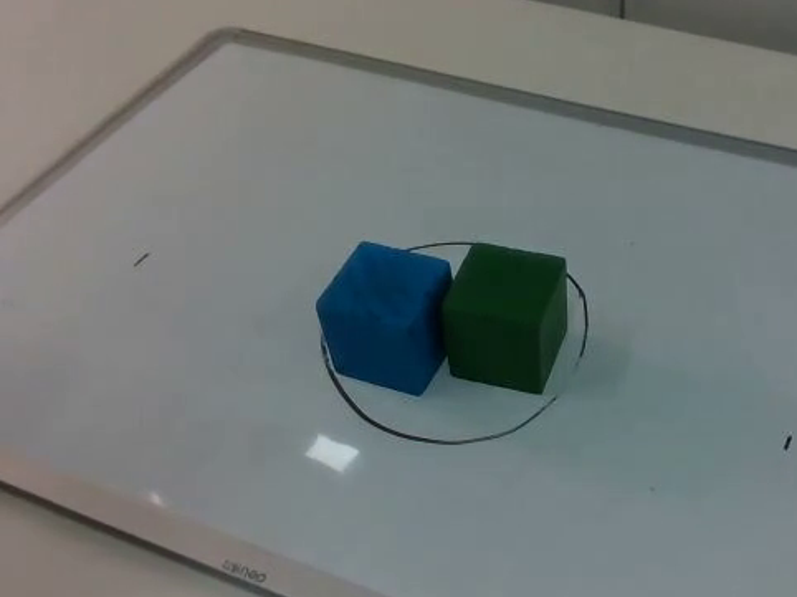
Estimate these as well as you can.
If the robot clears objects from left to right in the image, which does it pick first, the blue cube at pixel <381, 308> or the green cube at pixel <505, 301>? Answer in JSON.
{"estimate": "the blue cube"}
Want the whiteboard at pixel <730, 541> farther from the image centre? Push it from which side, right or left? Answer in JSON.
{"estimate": "left"}
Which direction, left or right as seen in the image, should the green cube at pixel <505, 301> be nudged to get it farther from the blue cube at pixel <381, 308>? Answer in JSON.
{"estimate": "right"}
